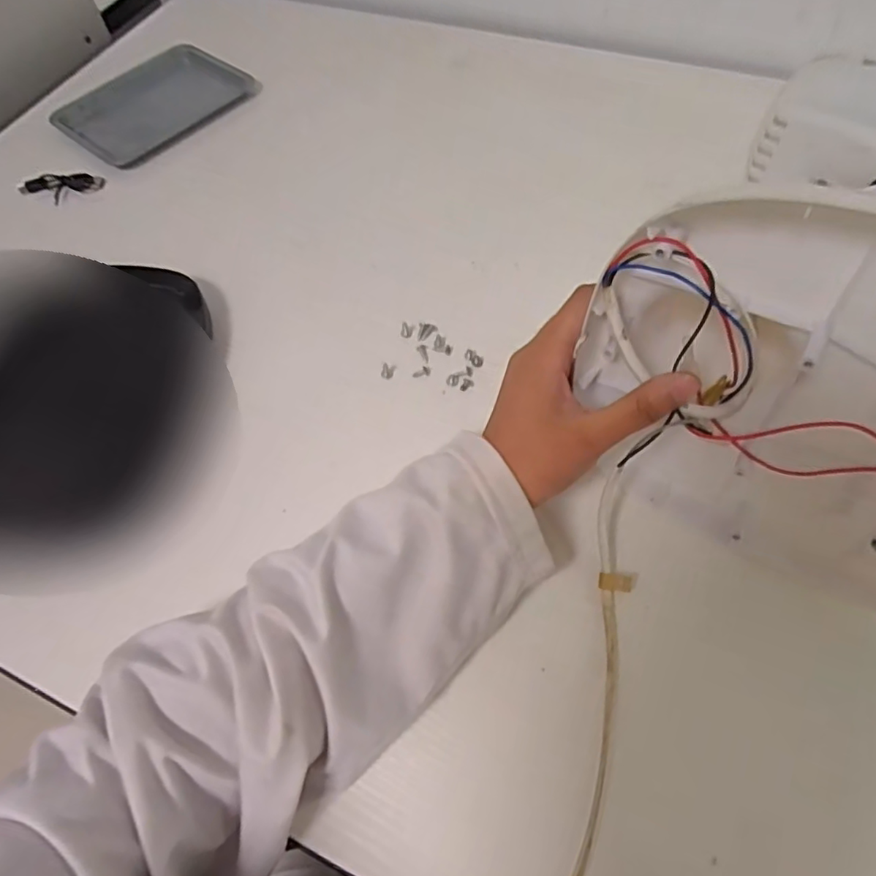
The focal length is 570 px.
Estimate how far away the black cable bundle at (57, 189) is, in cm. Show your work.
Edge pixels: (17, 189), (104, 186)
Real size ≈ 7.7 cm
Size in pixels = √((104 − 17)² + (189 − 186)²) = 87 px
Depth = focal length × real size / size in pixels = 570 × 7.7 / 87 = 50.4 cm
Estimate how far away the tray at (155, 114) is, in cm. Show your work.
Edge pixels: (51, 122), (260, 85)
Real size ≈ 20.9 cm
Size in pixels = √((260 − 51)² + (122 − 85)²) = 212 px
Depth = focal length × real size / size in pixels = 570 × 20.9 / 212 = 56.2 cm
